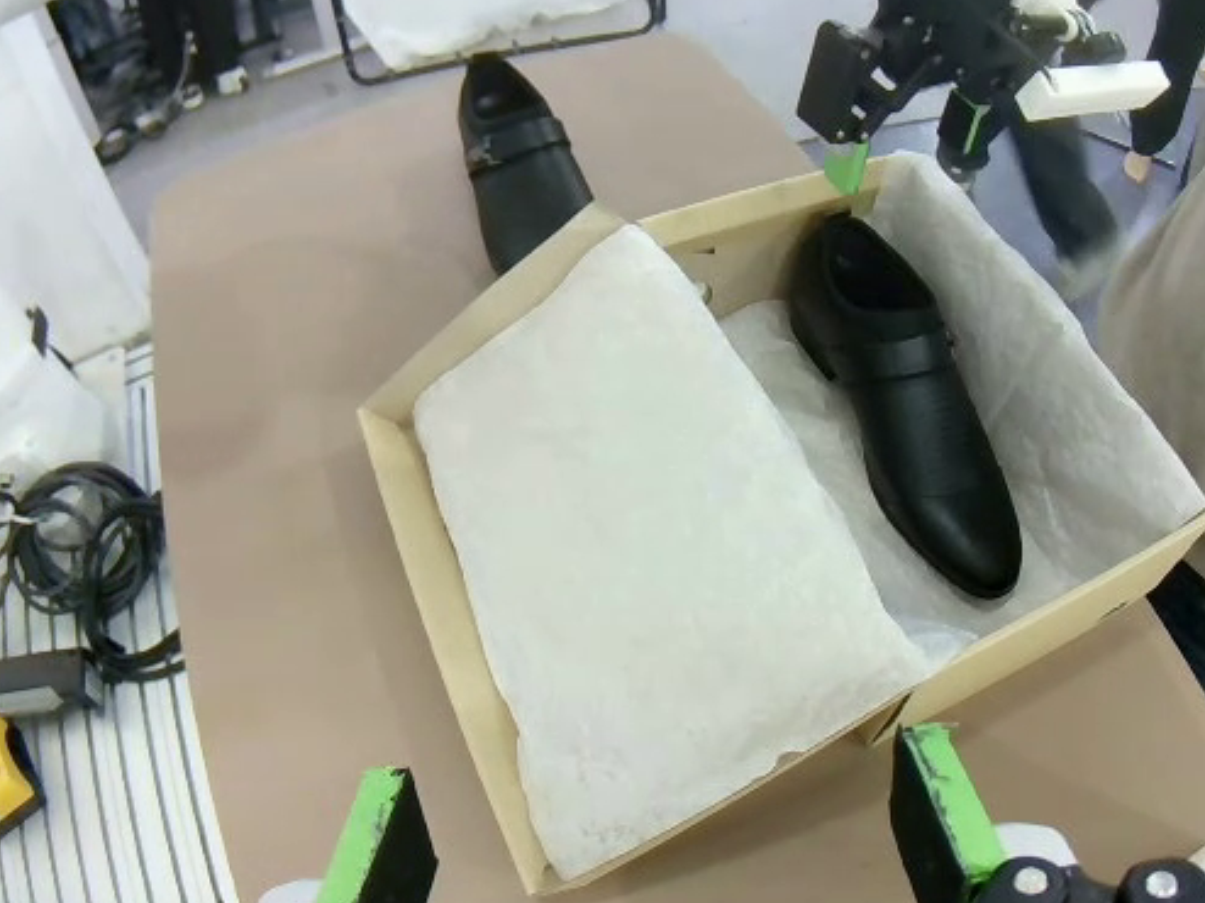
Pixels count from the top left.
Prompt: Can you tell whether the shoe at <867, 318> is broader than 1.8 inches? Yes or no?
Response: Yes.

